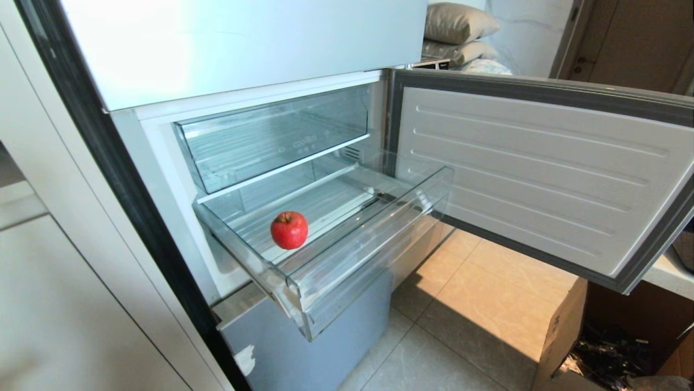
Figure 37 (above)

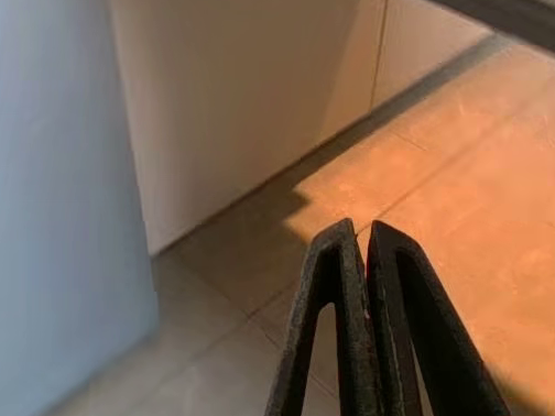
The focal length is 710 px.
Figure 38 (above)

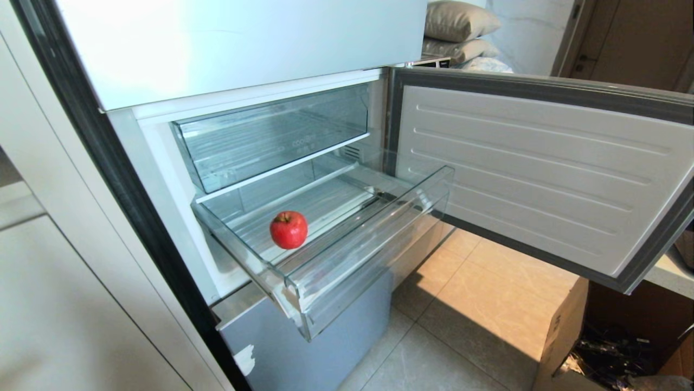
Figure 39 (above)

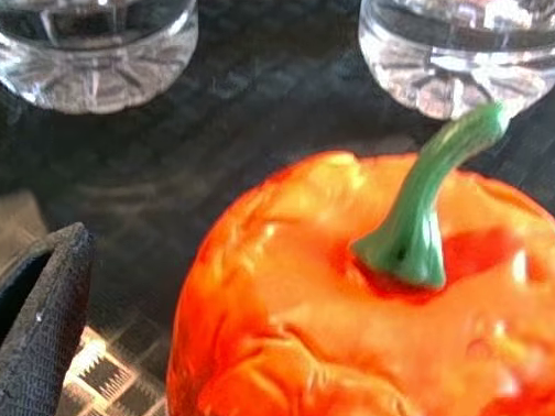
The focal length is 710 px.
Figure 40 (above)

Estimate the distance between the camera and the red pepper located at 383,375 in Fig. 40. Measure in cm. 10
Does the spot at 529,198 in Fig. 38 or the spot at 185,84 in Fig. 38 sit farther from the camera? spot at 529,198 in Fig. 38
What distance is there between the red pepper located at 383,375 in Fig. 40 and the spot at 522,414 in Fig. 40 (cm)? 2
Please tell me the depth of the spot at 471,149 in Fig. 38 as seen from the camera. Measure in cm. 151
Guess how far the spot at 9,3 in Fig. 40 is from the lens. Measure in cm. 21
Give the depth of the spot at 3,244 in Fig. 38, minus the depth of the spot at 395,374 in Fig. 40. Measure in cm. 74
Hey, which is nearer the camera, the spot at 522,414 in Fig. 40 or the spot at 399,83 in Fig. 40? spot at 522,414 in Fig. 40
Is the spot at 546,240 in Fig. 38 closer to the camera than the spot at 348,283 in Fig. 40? No.
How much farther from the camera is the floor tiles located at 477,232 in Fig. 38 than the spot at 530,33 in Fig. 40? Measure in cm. 113
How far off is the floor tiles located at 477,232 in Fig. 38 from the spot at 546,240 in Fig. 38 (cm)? 13
